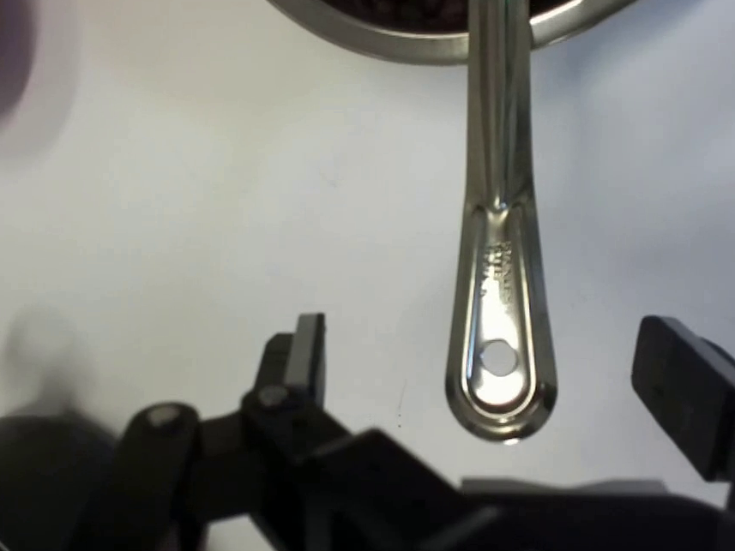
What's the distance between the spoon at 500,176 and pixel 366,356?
0.179 m

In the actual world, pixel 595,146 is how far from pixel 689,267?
0.062 m

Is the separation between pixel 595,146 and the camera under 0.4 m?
yes

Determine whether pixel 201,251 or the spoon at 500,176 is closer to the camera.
the spoon at 500,176

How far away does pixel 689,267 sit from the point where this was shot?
0.256 m

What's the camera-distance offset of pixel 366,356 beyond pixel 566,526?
0.241 m

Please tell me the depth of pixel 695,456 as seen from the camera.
0.138 m

